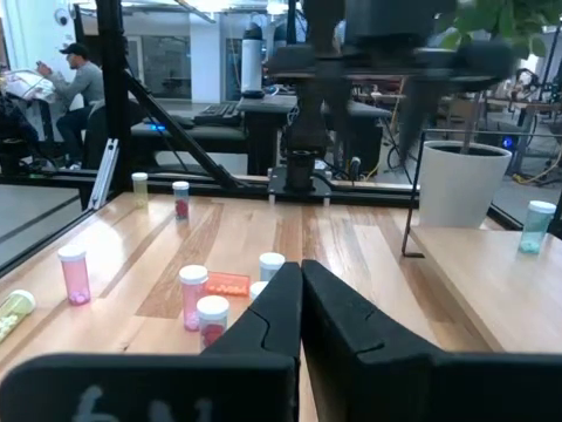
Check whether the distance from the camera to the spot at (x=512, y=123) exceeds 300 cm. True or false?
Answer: true
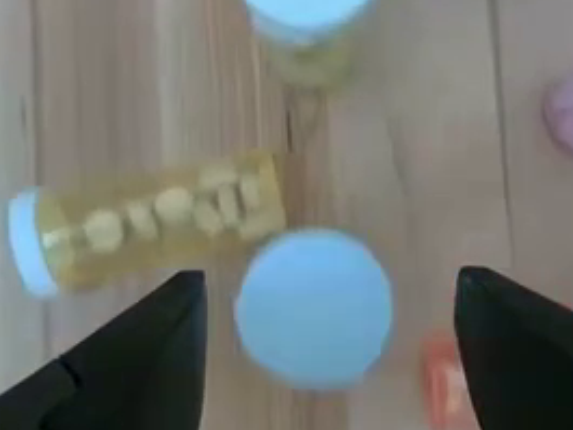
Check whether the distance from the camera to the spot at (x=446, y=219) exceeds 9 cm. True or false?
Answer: true
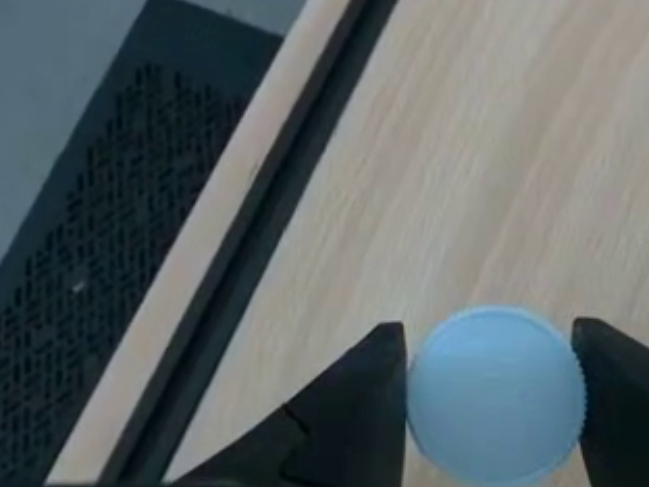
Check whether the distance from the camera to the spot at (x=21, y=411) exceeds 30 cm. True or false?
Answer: true
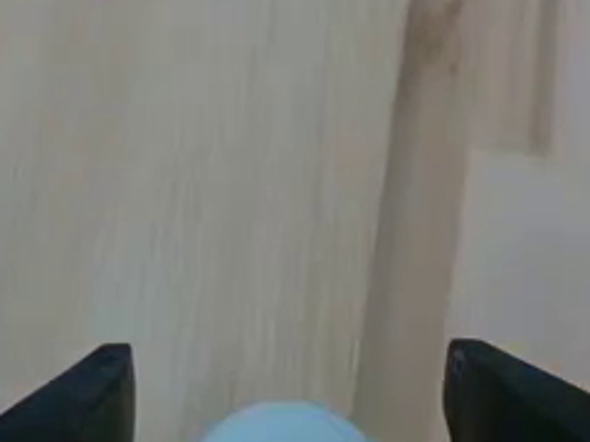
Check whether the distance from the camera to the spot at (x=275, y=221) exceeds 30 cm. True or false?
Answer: false
